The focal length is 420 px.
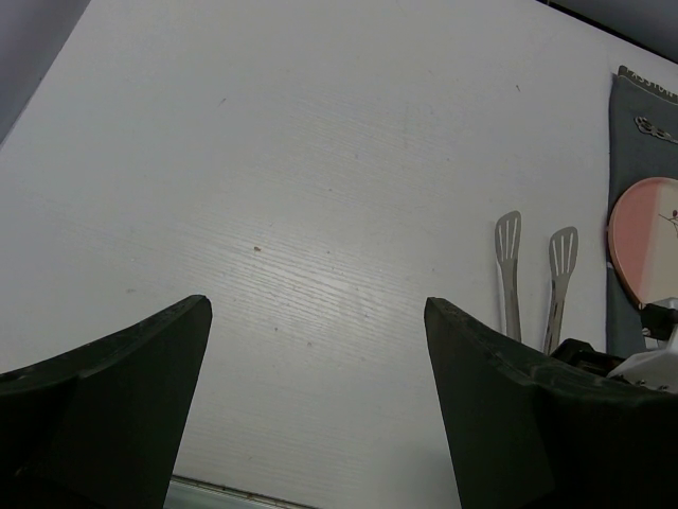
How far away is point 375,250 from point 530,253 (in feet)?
0.617

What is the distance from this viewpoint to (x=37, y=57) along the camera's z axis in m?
0.412

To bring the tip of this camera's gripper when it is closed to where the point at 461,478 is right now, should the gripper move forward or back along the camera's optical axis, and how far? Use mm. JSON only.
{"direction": "back", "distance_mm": 39}

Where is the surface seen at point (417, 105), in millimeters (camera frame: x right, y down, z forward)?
(105, -185, 501)

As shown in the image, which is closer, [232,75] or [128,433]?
[128,433]

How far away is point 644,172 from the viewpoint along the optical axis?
0.554 metres

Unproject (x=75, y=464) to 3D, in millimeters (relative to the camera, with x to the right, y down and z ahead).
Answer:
(-45, 37, 73)

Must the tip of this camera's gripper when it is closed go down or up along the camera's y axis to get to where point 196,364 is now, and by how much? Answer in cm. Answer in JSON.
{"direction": "down", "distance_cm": 1.8}

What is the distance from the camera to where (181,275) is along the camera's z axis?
1.266ft

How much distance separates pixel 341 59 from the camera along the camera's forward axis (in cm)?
49.5

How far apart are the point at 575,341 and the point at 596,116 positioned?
39.8cm

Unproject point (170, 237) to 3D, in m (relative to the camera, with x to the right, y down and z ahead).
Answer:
(-0.153, -0.020, 0.393)

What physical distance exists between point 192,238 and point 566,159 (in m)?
0.468

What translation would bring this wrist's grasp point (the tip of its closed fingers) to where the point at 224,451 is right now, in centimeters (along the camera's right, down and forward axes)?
(-8.6, 14.8, 20.5)

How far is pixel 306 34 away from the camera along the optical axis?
494mm

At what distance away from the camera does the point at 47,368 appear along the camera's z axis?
82 millimetres

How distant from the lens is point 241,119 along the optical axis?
44.3 centimetres

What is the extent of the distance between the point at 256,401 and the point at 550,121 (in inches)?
19.71

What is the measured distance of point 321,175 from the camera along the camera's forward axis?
446 millimetres

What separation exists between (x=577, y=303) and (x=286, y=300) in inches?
13.16

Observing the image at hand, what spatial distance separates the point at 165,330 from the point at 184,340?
0.015 meters

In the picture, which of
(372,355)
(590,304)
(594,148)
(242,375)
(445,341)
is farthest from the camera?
(594,148)

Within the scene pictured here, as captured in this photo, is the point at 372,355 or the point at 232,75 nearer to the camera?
the point at 372,355

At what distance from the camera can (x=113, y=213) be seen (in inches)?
15.27

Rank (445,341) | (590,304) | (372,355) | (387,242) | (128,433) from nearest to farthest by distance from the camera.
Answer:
(128,433)
(445,341)
(372,355)
(387,242)
(590,304)

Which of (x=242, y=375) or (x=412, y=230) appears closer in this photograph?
(x=242, y=375)

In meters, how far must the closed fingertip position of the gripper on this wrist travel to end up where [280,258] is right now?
0.266
